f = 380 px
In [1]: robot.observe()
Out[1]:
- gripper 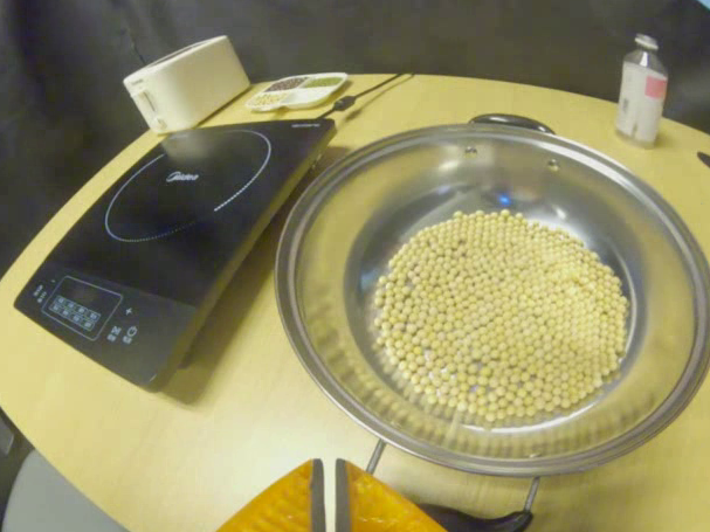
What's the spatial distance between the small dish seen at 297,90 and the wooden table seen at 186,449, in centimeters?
60cm
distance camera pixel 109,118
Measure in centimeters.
68cm
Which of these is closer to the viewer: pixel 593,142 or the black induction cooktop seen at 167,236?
The black induction cooktop seen at 167,236
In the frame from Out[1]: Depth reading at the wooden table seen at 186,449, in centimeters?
21cm
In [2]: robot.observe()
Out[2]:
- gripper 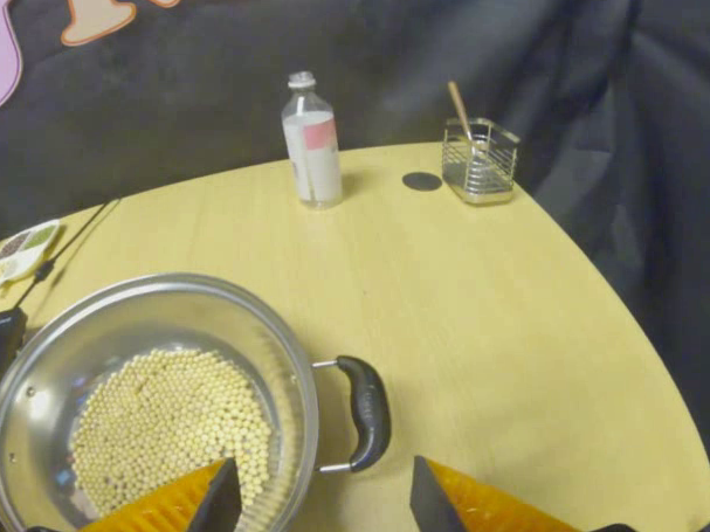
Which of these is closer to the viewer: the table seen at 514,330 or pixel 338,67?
The table seen at 514,330
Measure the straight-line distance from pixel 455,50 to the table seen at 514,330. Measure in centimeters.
48cm
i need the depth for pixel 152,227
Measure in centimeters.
48cm
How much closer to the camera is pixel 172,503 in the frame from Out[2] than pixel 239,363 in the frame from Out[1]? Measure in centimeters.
16cm
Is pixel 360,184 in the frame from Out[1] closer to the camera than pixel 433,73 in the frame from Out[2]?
Yes
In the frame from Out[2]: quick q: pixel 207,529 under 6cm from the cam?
No
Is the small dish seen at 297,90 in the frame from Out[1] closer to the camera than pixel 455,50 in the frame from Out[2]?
No
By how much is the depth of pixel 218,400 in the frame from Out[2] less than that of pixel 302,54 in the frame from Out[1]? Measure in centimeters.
35cm
